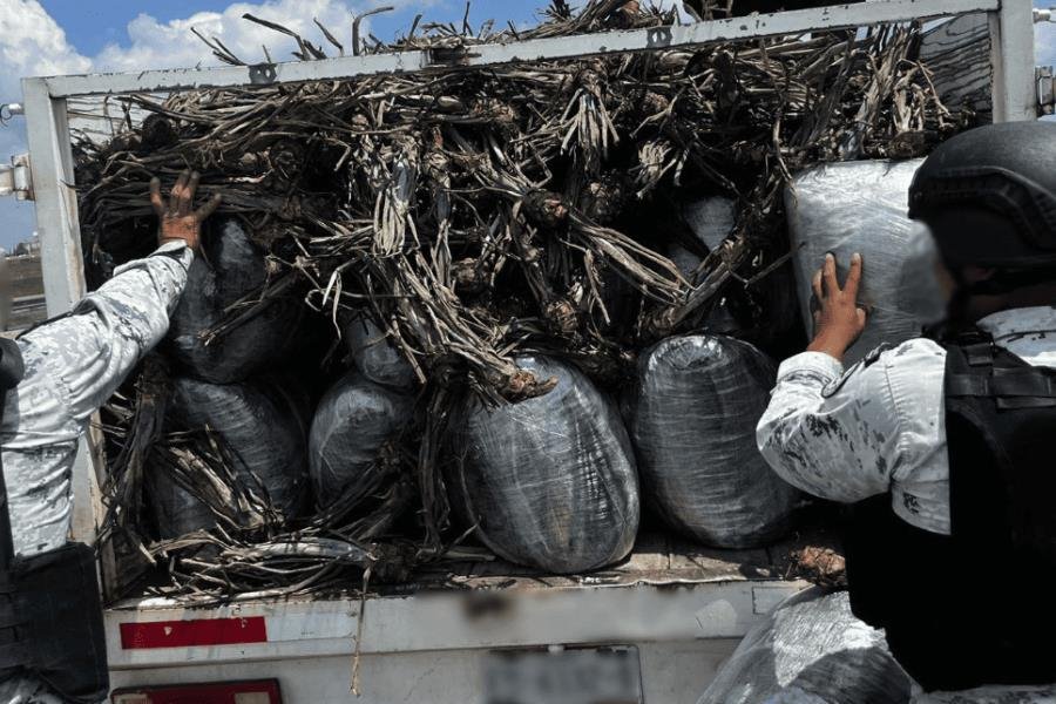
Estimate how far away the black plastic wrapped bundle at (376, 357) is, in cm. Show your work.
Endpoints: (347, 321), (410, 389)
Real size ≈ 21.1 cm
Apparent size = sqrt((410 - 347)^2 + (389 - 321)^2) = 93 px
Focal length ≈ 940 px
Distance = focal length * real size / apparent size = 940 * 21.1 / 93 = 213.3 cm
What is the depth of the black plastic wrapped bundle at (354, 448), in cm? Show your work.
Endpoints: (411, 397), (316, 496)
Real size ≈ 31.9 cm
Apparent size = sqrt((411 - 316)^2 + (496 - 397)^2) = 137 px
Distance = focal length * real size / apparent size = 940 * 31.9 / 137 = 218.9 cm
